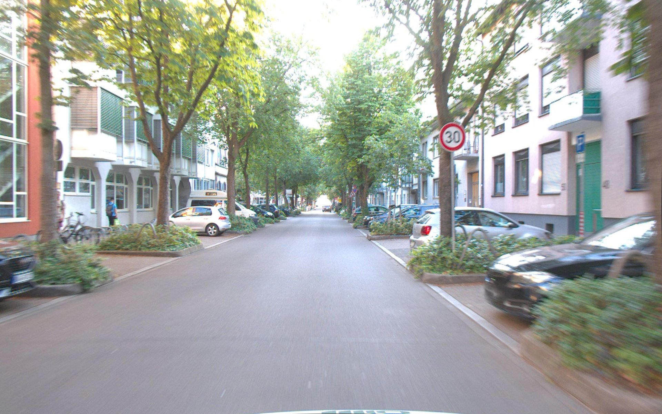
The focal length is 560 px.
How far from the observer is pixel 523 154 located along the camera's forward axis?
24829 mm

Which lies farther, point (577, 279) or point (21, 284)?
point (21, 284)

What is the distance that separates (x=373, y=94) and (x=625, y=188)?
69.4 feet

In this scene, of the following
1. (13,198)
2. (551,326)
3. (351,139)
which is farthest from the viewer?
(351,139)

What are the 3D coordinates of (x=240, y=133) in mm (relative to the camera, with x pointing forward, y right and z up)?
(33817, -5803, 4041)

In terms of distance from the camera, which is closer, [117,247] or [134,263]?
[134,263]

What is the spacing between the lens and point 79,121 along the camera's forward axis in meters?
24.1

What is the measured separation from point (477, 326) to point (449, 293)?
2881 mm

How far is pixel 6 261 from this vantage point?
8.23 metres

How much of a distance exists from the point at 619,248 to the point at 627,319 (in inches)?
88.0

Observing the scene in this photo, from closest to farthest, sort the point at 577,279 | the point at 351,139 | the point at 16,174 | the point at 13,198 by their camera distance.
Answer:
the point at 577,279 → the point at 16,174 → the point at 13,198 → the point at 351,139

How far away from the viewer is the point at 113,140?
85.7 ft

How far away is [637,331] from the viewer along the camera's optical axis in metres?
4.34

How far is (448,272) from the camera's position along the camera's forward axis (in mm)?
11456

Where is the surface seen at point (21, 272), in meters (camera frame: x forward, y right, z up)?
(8.41, -4.76, -0.99)

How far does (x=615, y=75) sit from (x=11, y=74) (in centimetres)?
2258

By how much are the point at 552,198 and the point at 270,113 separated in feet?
53.7

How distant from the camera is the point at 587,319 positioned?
4954mm

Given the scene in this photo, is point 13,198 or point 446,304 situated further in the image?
point 13,198

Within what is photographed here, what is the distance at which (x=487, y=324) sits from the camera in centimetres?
737

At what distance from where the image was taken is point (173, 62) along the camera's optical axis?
13.2 metres

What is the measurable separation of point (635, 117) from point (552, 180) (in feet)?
20.8

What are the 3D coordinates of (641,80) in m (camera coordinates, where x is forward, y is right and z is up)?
(15.35, 8.41, 3.22)
